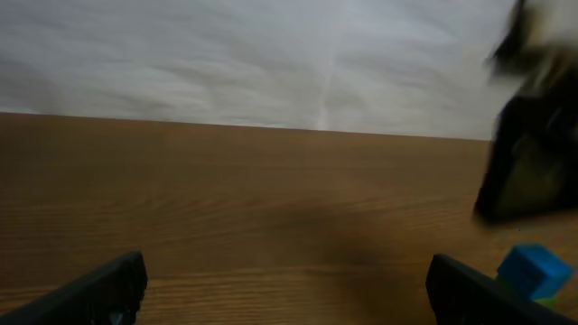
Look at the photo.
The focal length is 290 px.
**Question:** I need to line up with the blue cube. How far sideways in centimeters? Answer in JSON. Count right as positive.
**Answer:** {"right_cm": 17.5}

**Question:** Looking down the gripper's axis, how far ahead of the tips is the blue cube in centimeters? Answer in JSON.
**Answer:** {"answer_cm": 9.4}

